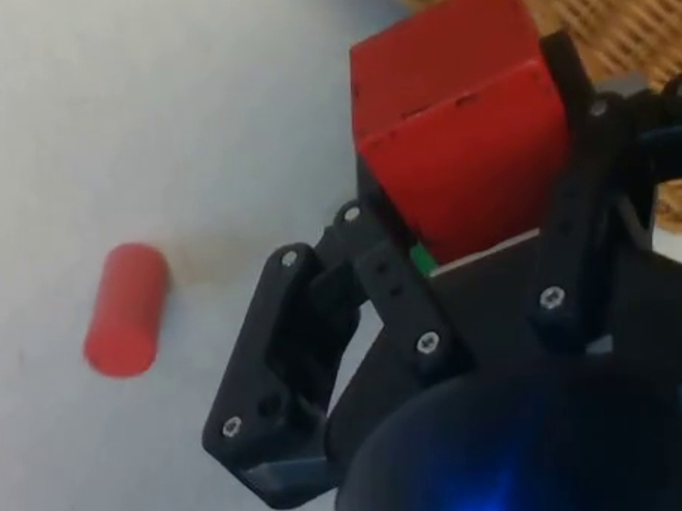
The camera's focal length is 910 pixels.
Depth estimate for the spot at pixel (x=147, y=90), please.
around 377 millimeters
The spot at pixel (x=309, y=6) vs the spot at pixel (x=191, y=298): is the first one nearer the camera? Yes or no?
yes
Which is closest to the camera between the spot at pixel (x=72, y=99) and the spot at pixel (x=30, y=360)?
the spot at pixel (x=72, y=99)
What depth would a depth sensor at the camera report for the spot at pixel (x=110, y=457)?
around 486 millimeters
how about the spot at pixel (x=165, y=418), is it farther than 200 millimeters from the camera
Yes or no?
yes
